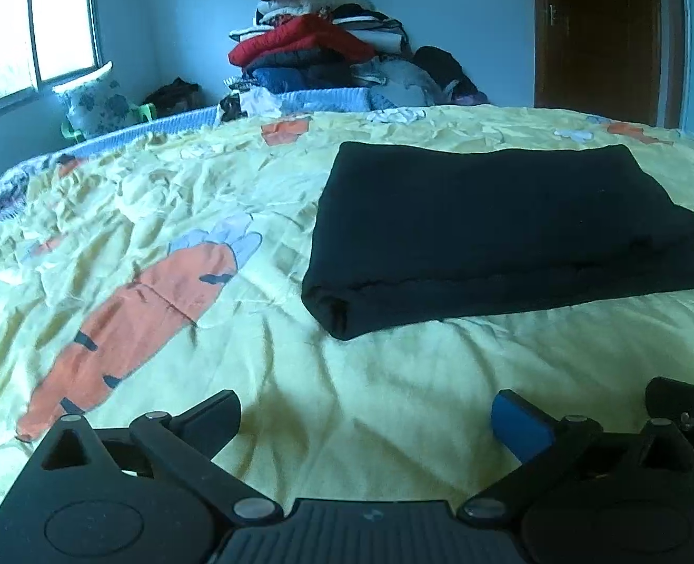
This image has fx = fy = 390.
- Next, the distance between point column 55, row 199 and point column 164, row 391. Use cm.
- about 54.3 centimeters
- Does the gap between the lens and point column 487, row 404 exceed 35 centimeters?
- no
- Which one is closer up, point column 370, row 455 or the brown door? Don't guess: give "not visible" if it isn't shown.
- point column 370, row 455
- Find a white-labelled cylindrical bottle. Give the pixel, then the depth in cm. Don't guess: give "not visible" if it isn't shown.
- not visible
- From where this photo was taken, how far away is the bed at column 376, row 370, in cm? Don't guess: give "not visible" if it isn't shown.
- about 16.0 centimeters
